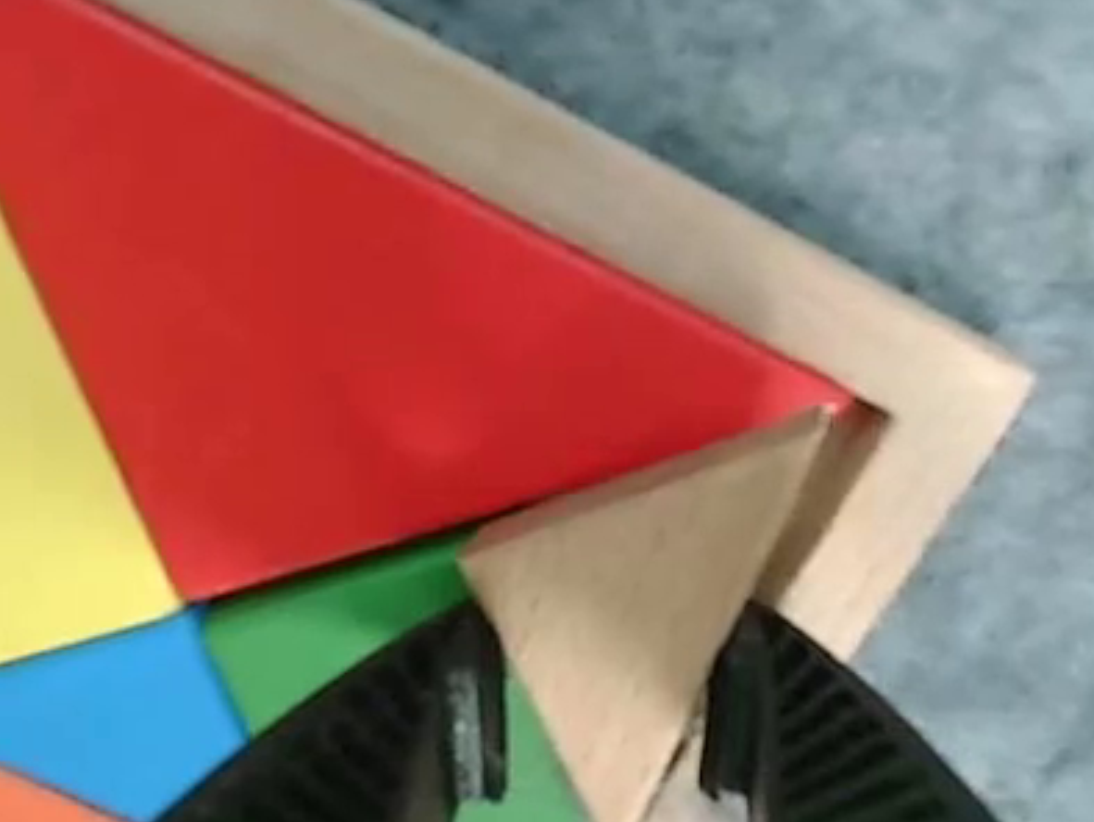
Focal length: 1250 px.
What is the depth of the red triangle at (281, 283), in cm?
12.2
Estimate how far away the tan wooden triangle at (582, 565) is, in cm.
11.3
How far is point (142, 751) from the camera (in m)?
0.129
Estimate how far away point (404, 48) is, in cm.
10.8
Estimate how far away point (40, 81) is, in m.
0.108
